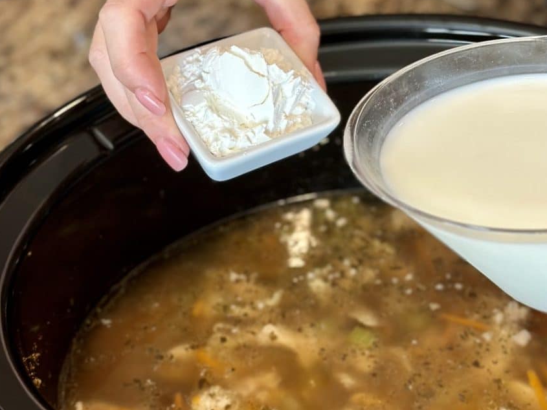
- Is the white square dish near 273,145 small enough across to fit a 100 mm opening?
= Yes.
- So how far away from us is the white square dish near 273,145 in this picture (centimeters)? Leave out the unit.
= 56.0
